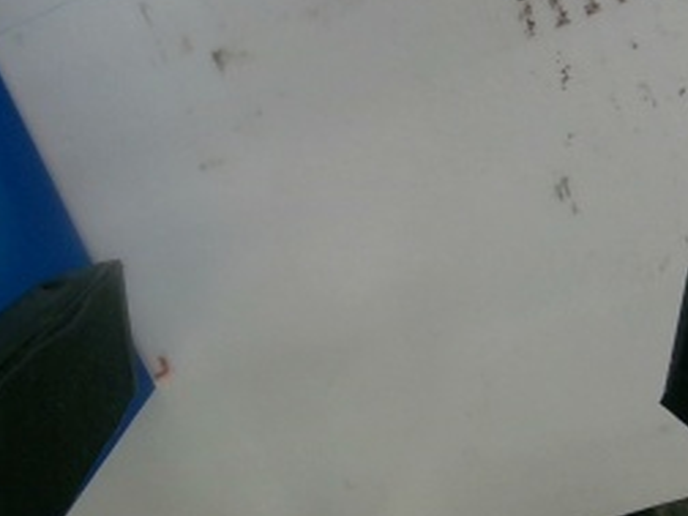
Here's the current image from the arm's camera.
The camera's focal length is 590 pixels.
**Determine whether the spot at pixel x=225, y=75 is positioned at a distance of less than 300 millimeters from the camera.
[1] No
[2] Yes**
2

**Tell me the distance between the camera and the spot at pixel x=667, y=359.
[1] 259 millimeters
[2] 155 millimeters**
1

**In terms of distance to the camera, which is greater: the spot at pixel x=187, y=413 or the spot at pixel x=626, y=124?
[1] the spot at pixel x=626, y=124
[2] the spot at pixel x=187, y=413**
2

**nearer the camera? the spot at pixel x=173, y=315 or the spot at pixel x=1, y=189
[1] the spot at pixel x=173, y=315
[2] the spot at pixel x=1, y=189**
2

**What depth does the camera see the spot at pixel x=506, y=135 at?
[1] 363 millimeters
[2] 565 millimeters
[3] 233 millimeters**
3

